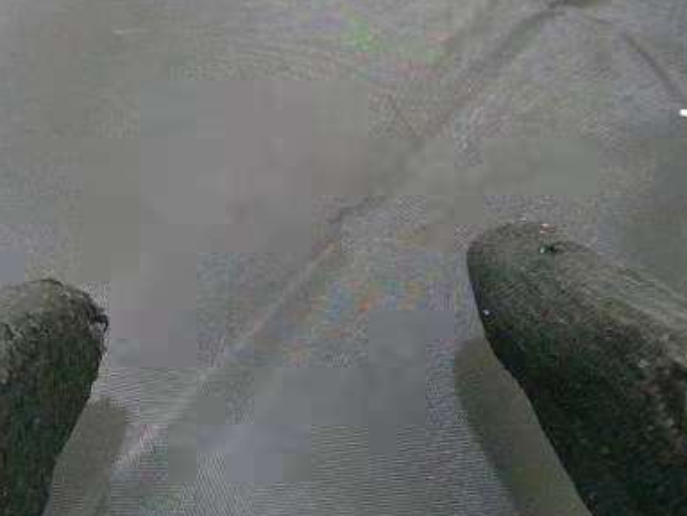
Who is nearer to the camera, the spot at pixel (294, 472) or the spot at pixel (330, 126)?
the spot at pixel (294, 472)
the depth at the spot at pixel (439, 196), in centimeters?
around 16.6 centimetres
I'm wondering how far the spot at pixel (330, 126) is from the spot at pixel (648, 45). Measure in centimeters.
around 10.5 centimetres
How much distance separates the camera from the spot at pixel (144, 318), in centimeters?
around 13.6 centimetres
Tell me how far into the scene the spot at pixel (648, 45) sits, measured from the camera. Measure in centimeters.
around 22.0 centimetres
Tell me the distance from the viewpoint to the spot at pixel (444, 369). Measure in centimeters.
around 13.8 centimetres
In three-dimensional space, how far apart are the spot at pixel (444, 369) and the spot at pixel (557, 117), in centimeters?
around 8.5 centimetres
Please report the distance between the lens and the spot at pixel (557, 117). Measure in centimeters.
around 19.1 centimetres
